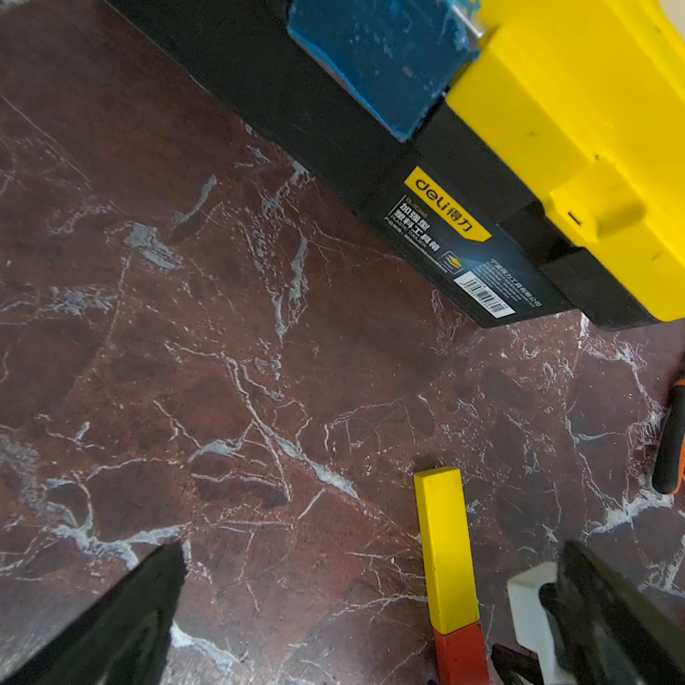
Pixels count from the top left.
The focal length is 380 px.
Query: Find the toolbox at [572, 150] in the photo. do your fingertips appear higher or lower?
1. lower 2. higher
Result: 1. lower
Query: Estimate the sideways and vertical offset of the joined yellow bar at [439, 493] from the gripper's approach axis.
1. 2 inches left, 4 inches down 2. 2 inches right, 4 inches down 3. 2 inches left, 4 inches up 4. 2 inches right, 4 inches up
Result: 2. 2 inches right, 4 inches down
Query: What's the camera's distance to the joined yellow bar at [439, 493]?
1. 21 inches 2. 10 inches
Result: 2. 10 inches
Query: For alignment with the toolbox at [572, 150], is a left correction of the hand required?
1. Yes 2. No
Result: 2. No
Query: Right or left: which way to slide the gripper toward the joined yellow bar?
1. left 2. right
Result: 2. right
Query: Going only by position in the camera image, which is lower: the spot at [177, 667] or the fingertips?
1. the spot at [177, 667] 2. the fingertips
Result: 1. the spot at [177, 667]
